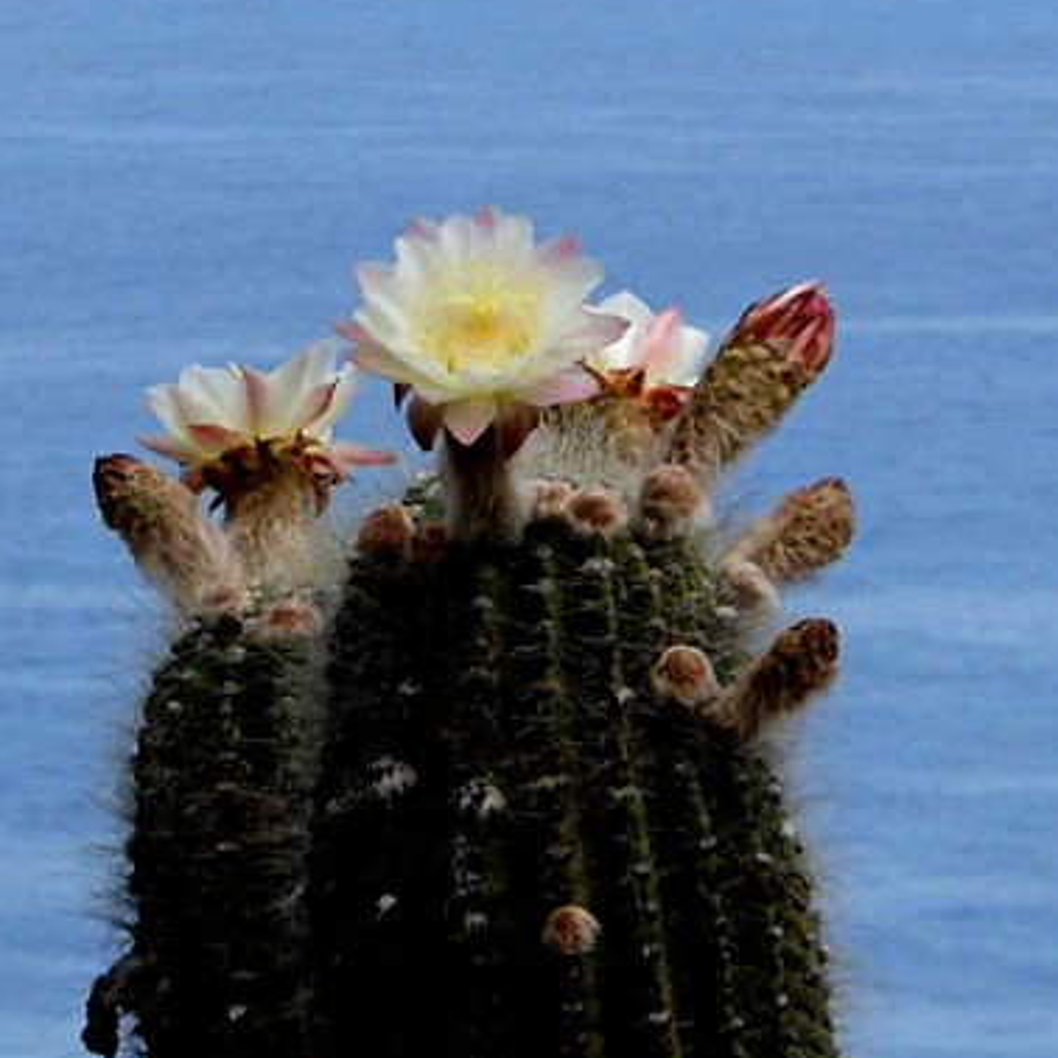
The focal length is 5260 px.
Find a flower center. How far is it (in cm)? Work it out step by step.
Location: (480, 317)
Opposite edges: (421, 331), (538, 306)
Size in pixels = √((538 − 421)² + (331 − 306)²) = 120 px
Physical size ≈ 4.5 cm
Distance = focal length × physical size / size in pixels = 5260 × 4.5 / 120 = 197.2 cm
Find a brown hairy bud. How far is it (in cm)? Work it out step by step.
Location: (754, 379)
Opposite edges: (687, 466), (821, 292)
Size in pixels = √((821 − 687)² + (466 − 292)²) = 220 px
Physical size ≈ 8.6 cm
Distance = focal length × physical size / size in pixels = 5260 × 8.6 / 220 = 205.6 cm
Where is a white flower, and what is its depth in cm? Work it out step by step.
Location: (480, 320)
Opposite edges: (337, 326), (625, 320)
Size in pixels = √((625 − 337)² + (326 − 320)²) = 288 px
Physical size ≈ 10.8 cm
Distance = focal length × physical size / size in pixels = 5260 × 10.8 / 288 = 197.3 cm
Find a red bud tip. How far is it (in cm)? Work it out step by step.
Location: (793, 326)
Opposite edges: (745, 312), (832, 337)
Size in pixels = √((832 − 745)² + (337 − 312)²) = 91 px
Physical size ≈ 3.6 cm
Distance = focal length × physical size / size in pixels = 5260 × 3.6 / 91 = 208.1 cm
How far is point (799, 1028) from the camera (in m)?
1.931
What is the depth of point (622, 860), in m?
1.922
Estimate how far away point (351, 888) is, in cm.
195.4
